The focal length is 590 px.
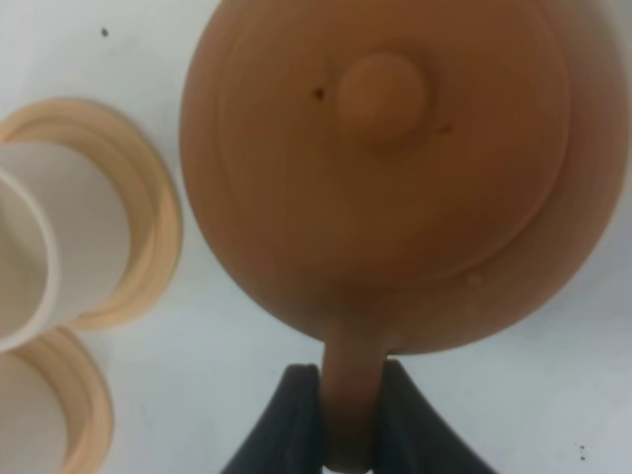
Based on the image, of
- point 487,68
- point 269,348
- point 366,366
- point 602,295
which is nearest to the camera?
point 366,366

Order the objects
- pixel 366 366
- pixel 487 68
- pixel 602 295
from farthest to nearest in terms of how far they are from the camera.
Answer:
pixel 602 295
pixel 487 68
pixel 366 366

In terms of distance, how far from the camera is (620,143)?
0.440 feet

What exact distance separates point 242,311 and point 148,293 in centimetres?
3.0

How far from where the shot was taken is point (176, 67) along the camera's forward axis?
0.169 meters

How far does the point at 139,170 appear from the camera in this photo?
172 mm

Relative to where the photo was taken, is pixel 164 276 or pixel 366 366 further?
pixel 164 276

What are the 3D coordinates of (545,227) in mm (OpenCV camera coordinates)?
(51, -3, 132)

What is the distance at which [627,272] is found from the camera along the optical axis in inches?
6.00

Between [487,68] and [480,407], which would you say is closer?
[487,68]

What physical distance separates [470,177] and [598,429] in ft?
0.283

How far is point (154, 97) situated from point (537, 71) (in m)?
0.104

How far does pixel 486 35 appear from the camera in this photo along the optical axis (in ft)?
0.402

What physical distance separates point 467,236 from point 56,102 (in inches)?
5.01

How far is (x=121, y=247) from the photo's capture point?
0.170 metres

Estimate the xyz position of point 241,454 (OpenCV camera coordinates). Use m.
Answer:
(-0.010, 0.030, 0.085)

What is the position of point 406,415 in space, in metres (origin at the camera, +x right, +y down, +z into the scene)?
(0.014, 0.027, 0.092)

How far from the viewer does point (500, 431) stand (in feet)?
0.555

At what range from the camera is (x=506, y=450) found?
0.170 meters

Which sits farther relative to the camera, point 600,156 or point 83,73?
point 83,73

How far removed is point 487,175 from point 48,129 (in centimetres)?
12.6

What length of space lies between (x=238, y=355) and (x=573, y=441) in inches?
3.87

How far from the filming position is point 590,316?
15.7cm
